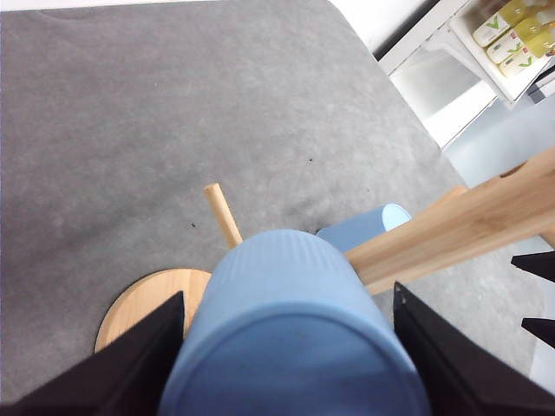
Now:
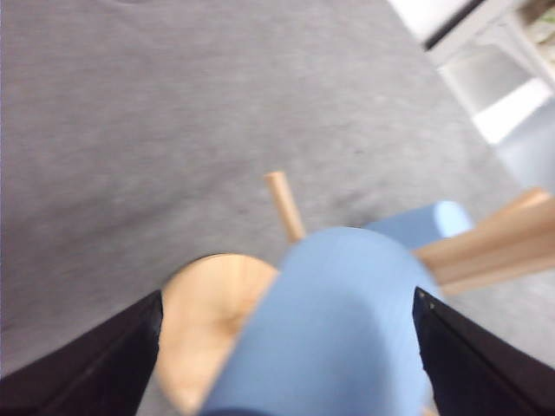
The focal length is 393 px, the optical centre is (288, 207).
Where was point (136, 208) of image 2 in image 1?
[79, 228]
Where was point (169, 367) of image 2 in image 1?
hidden
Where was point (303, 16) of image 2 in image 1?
[251, 28]
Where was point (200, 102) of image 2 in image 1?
[146, 117]
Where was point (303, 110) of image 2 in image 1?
[253, 121]
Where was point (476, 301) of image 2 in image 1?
[428, 299]
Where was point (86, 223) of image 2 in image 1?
[25, 246]
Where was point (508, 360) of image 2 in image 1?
on the gripper
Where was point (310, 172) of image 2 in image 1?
[261, 183]
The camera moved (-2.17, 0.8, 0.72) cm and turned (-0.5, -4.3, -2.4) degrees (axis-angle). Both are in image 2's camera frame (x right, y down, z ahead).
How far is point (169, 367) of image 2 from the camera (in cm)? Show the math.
Same point in image 1: hidden, so can't triangulate
Estimated depth ≈ 31.5 cm
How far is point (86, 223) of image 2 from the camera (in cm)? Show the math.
Same point in image 1: (25, 246)
Lens distortion: small
Without the rotation = (25, 246) rotated by (0.5, 4.3, 2.4) degrees = (65, 231)
Disparity in x = 65 - 86 = -21 px
Pixels from centre = 65 - 288 = -223 px
Depth = (focal length * move right - pixels from centre * move ahead) / disparity = (393 * (-2.17) - (-223) * 0.72) / (-21) = (-852.81 - (-160.56)) / (-21) = -692.25 / (-21) = 33.0 cm
